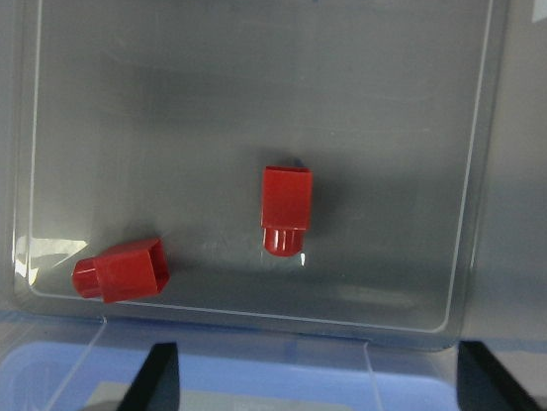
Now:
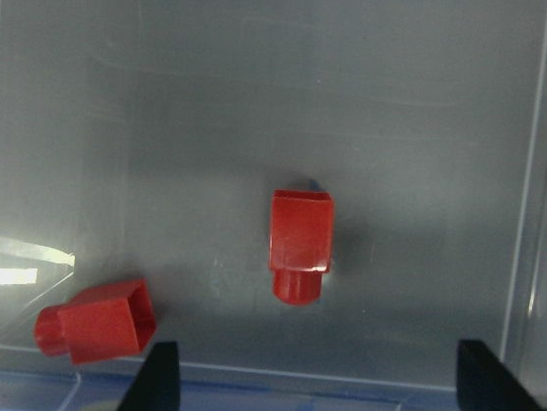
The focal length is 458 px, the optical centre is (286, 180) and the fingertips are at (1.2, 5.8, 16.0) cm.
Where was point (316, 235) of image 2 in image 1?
[298, 200]
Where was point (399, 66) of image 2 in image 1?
[367, 67]
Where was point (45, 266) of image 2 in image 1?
[77, 228]
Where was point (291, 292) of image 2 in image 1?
[278, 245]
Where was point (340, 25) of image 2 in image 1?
[320, 32]
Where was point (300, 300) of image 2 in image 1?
[285, 252]
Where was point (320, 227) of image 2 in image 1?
[302, 194]
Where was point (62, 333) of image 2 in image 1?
[96, 278]
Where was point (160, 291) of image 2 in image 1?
[173, 248]
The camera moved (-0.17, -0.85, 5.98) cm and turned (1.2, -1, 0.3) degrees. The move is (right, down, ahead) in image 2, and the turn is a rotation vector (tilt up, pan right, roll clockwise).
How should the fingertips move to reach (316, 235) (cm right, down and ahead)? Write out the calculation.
In image 1: (298, 200)
Lens distortion: small
Corrected for the turn = (298, 200) rotated by (-1.2, 1, -0.3) degrees = (306, 210)
Disparity in y = 210 - 235 = -25 px
Pixels from centre = 210 - 180 = 30 px
Depth = (focal length * move down - pixels from centre * move ahead) / disparity = (458 * (-0.85) - 30 * 5.98) / (-25) = (-389.3 - 179.4) / (-25) = -568.7 / (-25) = 22.7 cm
Right of the camera = (x - centre x) * depth / focal length = (316 - 286) * 22.7 / 458 = 1.5 cm
Down from the camera = (y - centre y) * depth / focal length = (235 - 180) * 22.7 / 458 = 2.7 cm
From the fingertips = (right, down, depth) - fingertips = (1.5, 2.7, 22.7) - (1.2, 5.8, 16.0) = (0.3, -3.1, 6.7) cm
Would closing now pinch that exact spot? no
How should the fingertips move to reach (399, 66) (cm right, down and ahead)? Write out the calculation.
In image 1: (367, 67)
Lens distortion: small
Corrected for the turn = (367, 67) rotated by (-1.2, 1, -0.3) degrees = (374, 76)
Disparity in x = 374 - 399 = -25 px
Pixels from centre = 374 - 286 = 88 px
Depth = (focal length * move right - pixels from centre * move ahead) / disparity = (458 * (-0.17) - 88 * 5.98) / (-25) = (-77.86 - 526.24) / (-25) = -604.1 / (-25) = 24.2 cm
Right of the camera = (x - centre x) * depth / focal length = (399 - 286) * 24.2 / 458 = 6.0 cm
Down from the camera = (y - centre y) * depth / focal length = (66 - 180) * 24.2 / 458 = -6.0 cm
From the fingertips = (right, down, depth) - fingertips = (6.0, -6.0, 24.2) - (1.2, 5.8, 16.0) = (4.8, -11.8, 8.2) cm
Would closing now pinch that exact spot? no
